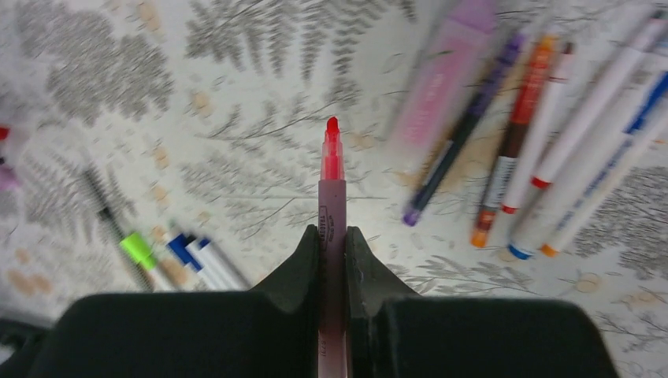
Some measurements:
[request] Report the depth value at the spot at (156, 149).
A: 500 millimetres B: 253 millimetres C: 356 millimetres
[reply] B
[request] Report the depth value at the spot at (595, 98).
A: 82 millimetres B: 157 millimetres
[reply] B
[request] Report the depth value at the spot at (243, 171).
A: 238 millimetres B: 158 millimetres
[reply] A
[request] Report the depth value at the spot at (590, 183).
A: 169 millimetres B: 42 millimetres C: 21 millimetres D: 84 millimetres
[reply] A
